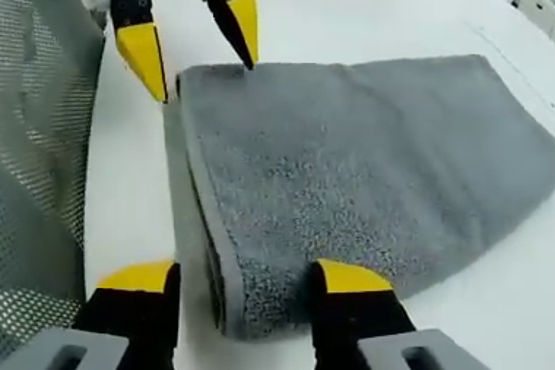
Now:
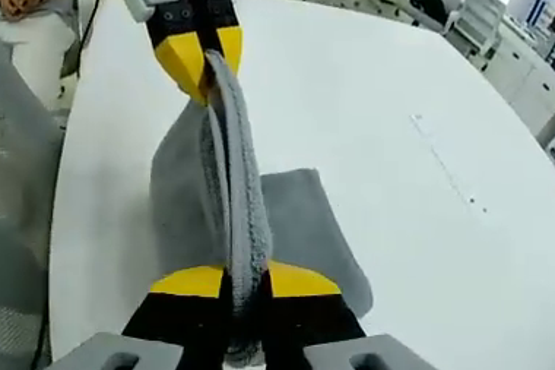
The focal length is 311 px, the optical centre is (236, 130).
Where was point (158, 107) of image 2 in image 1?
hidden
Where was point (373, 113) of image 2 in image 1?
[440, 19]
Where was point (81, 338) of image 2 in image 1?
hidden
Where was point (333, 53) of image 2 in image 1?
out of view
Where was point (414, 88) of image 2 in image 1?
[466, 7]
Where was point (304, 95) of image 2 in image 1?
out of view
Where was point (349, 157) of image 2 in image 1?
[436, 50]
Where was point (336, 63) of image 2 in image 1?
out of view
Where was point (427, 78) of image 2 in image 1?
[474, 3]
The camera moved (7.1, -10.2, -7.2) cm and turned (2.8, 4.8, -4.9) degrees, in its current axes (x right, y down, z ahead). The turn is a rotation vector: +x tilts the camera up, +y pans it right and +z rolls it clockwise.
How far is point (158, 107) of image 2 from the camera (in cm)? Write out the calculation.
In image 1: hidden, so can't triangulate
Depth ≈ 41.8 cm
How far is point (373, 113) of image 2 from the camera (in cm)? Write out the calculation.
In image 1: (440, 19)
Lens distortion: too large to triangulate
Depth ≈ 51.1 cm
